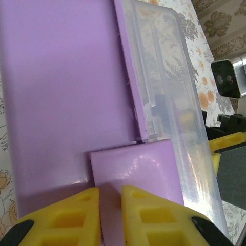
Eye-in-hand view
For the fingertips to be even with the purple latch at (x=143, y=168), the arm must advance 1.2 centimetres.
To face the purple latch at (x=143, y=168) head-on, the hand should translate 1.6 centimetres right and 0.7 centimetres up.
